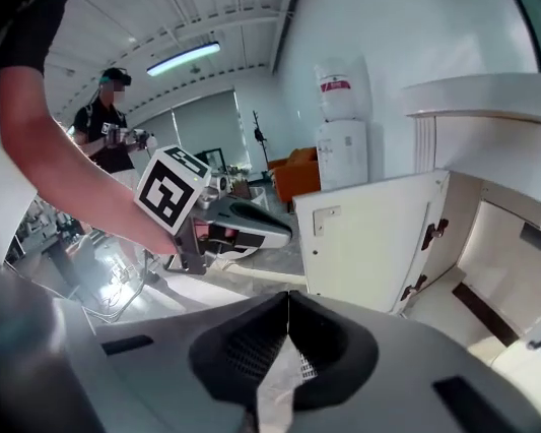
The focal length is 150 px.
Question: Depth to the spot at pixel [270, 90], please. No need to be exact.
Answer: 2973 mm

Question: What's the camera depth reading for the cabinet door near [366, 244]? No need to be exact.
Answer: 193 mm

Question: At what distance from the camera does the spot at pixel [326, 282] appear? No need to be exact.
Answer: 214 mm

Question: Is the spot at pixel [350, 262] less than 300 mm out from the lens?
Answer: yes

